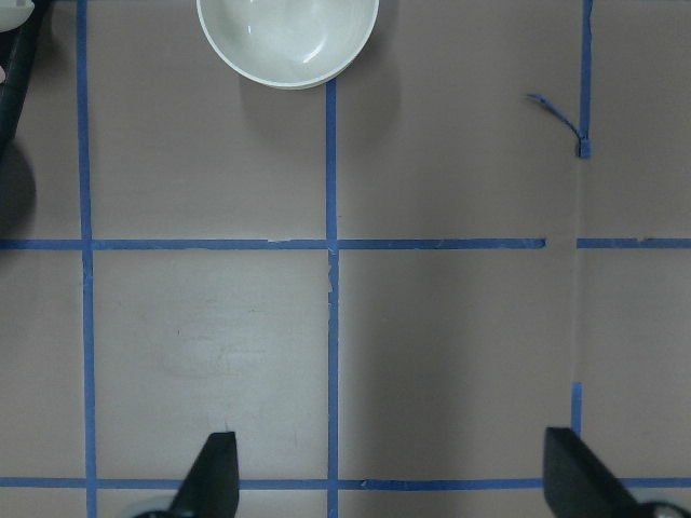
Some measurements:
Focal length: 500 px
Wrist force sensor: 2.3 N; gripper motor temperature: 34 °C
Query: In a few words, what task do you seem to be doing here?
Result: Possibly picking up or moving a bowl
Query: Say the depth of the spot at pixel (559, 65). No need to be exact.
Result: Approximately 0.48 m.
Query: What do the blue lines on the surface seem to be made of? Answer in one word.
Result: Tape
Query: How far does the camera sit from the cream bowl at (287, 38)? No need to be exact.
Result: It's 0.47 m away.
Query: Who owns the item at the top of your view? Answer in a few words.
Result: Can't tell from the photo
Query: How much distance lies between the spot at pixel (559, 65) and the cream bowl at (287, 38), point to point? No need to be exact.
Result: approx 0.26 m
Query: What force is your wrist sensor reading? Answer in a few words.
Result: 2.3 N
